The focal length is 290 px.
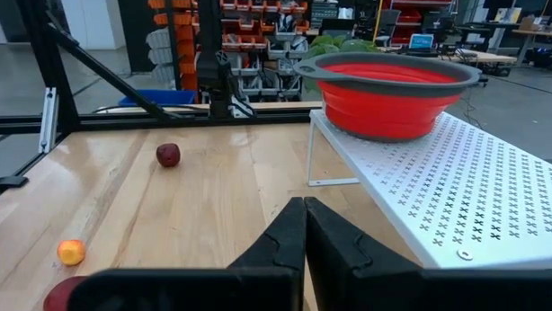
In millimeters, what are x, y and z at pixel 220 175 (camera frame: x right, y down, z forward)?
(-103, 38, 538)

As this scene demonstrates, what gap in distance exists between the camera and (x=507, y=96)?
4.352 meters

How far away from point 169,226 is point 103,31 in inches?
225.45

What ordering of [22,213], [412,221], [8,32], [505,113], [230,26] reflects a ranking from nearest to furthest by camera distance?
[412,221]
[22,213]
[230,26]
[505,113]
[8,32]

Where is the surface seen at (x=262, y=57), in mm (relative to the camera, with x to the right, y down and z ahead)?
(-108, -794, 2364)

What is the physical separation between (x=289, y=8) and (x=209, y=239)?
7.110 ft

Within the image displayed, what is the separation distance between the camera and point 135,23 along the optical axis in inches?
156.83

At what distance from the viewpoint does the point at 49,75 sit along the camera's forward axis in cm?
62.7

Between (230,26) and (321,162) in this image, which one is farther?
(230,26)

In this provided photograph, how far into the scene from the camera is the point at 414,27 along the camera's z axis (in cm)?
479.0

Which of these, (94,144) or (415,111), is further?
(94,144)

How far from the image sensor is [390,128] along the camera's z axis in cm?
33.2

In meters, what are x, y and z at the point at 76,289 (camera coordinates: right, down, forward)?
(-0.024, 0.016, 0.035)

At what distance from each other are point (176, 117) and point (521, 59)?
24.401ft

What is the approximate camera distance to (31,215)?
0.423 meters

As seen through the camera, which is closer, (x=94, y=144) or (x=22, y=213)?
(x=22, y=213)

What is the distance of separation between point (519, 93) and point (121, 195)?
18.878ft

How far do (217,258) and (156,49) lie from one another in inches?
107.95

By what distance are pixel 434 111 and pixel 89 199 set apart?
51.4cm

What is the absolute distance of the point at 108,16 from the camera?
4.822 m

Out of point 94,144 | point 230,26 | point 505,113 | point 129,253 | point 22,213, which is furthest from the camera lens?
point 505,113

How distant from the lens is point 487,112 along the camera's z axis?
3.651 m

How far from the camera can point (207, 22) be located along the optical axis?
647 mm
